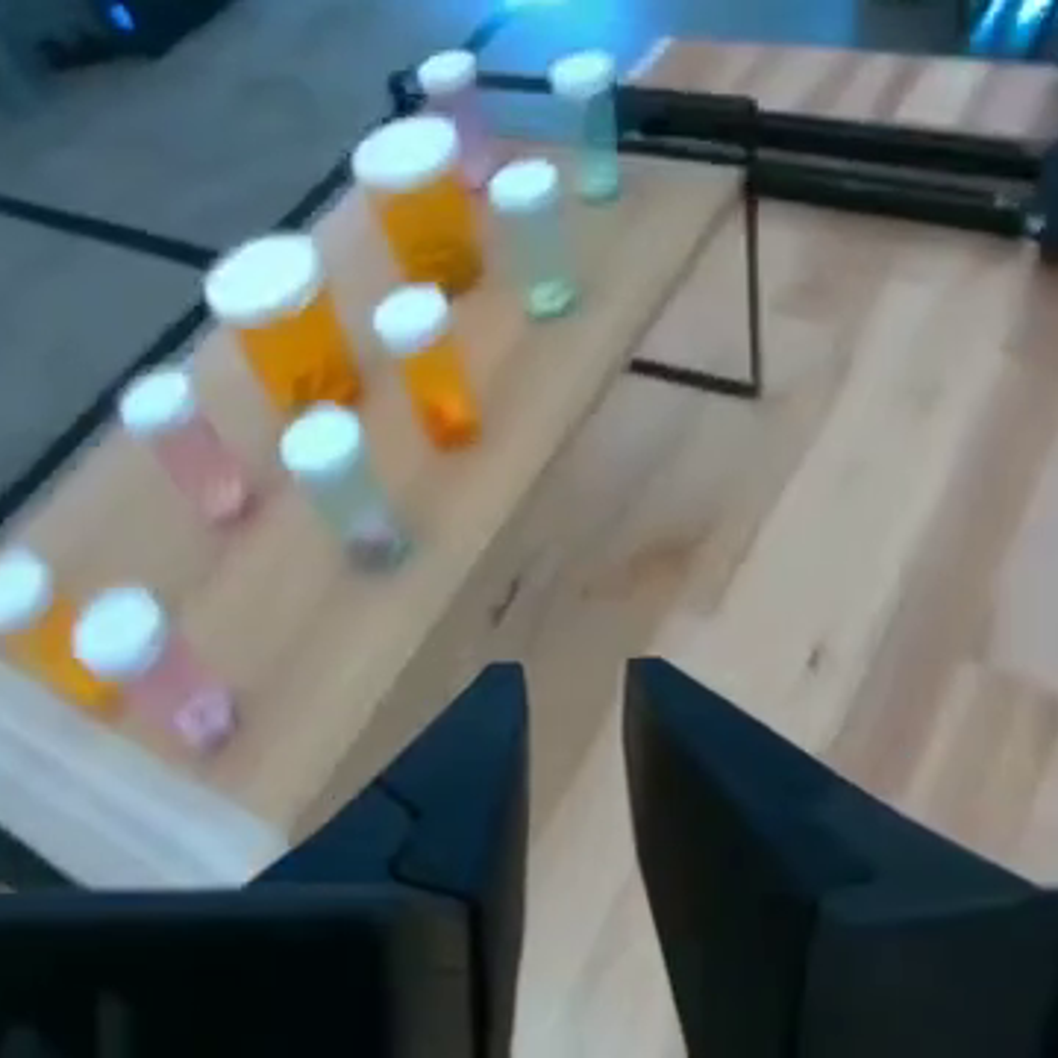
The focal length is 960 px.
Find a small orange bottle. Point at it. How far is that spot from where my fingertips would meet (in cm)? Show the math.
Where the fingertips would meet: at (573, 704), depth ≈ 11.0 cm
Small orange bottle: at (412, 310), depth ≈ 33.5 cm
Forward = object depth - fingertip depth = 33.5 - 11.0 = 22.5 cm
Right of the fingertips ≈ -3.6 cm
Down from the fingertips ≈ -9.9 cm
Total distance = sqrt(forward^2 + right^2 + down^2) = sqrt(22.5^2 + (-3.6)^2 + (-9.9)^2) = 24.8 cm
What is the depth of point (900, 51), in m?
0.724
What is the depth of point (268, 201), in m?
2.410
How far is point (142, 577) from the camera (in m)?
0.373
